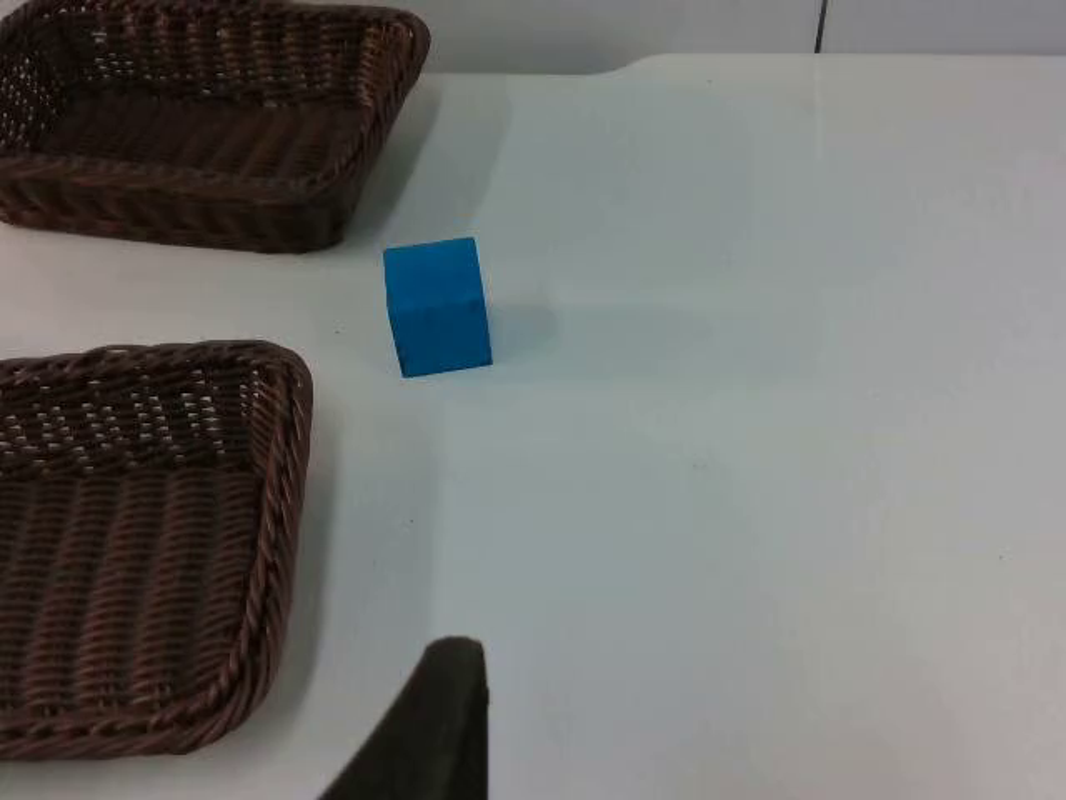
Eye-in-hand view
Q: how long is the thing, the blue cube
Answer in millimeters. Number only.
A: 67
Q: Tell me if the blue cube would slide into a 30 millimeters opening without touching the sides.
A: no
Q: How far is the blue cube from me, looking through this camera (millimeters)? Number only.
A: 501
